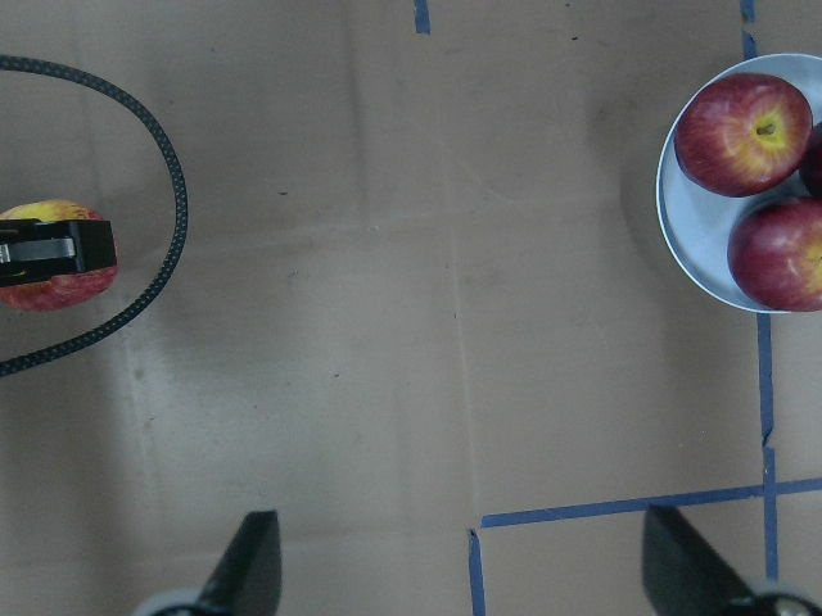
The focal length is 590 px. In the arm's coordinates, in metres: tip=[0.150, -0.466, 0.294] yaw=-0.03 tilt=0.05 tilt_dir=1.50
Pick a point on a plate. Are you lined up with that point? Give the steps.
Plate: at (698, 218)
Going straight down, the gripper lands at: (430, 367)
Error right in the picture ≈ 0.198 m
Error up in the picture ≈ 0.109 m
Picture right, in the arm's axes = (cos(yaw), sin(yaw)) = (cos(-0.03), sin(-0.03)) = (1.000, -0.030)
Picture up, in the arm's axes = (-sin(yaw), cos(yaw)) = (0.030, 1.000)
Move = error right * picture right + error up * picture up = 0.198 * (1.000, -0.030) + 0.109 * (0.030, 1.000) = (0.201, 0.103) m
New position = tip + move = (0.150, -0.466) + (0.201, 0.103) = (0.351, -0.363) m
Length of the move = sqrt(0.201^2 + 0.103^2) = 0.226 m
Lined up (within 0.02 m)? 0.226 >= 0.02, so no
